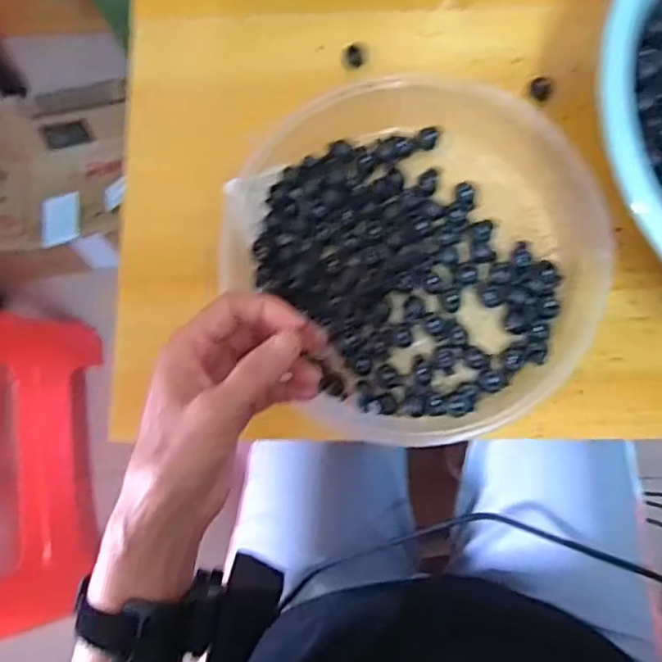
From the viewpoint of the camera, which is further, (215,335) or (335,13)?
(335,13)

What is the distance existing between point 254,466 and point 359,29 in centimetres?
33.4

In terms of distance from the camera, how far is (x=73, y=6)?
1058mm

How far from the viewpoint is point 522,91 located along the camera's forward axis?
0.445m

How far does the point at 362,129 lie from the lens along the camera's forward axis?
0.445 metres

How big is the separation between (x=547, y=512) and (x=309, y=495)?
0.167 meters

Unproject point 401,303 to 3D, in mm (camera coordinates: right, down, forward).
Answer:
(46, -18, 418)

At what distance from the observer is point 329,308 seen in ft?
1.367

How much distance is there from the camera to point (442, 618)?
0.417 meters

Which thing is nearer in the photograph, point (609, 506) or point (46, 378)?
point (609, 506)

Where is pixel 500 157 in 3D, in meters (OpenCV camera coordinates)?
(0.113, -0.115, 0.432)

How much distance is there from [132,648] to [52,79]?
3.413 feet

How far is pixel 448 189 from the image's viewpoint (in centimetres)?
43.2

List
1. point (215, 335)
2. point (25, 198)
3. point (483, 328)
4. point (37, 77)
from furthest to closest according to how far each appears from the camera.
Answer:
point (37, 77) > point (25, 198) > point (483, 328) > point (215, 335)

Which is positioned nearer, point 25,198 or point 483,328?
point 483,328

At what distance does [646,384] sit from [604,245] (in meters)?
0.098

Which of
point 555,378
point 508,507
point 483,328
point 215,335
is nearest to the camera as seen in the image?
point 215,335

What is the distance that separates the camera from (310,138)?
43.8 centimetres

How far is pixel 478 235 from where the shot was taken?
42.4cm

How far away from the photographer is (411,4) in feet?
1.542

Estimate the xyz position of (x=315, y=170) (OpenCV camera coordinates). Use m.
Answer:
(-0.011, -0.107, 0.432)

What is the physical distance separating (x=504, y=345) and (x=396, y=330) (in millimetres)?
70

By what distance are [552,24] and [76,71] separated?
0.909 m
